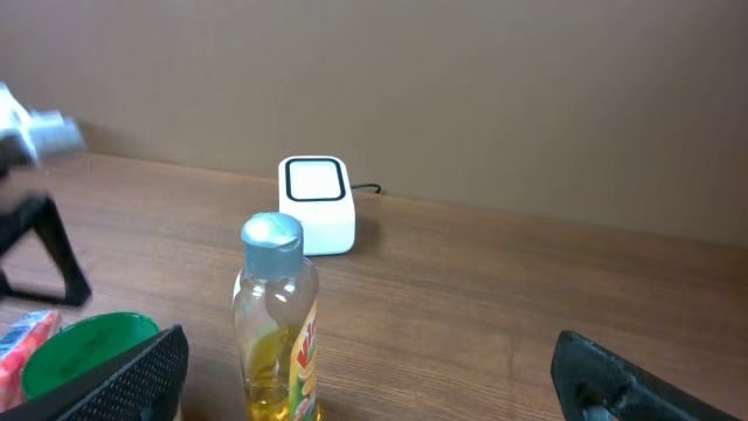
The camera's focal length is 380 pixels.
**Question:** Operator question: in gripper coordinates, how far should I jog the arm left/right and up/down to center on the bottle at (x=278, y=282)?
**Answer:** 48 millimeters left, 45 millimeters down.

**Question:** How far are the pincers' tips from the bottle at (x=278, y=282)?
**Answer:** 112 millimeters.

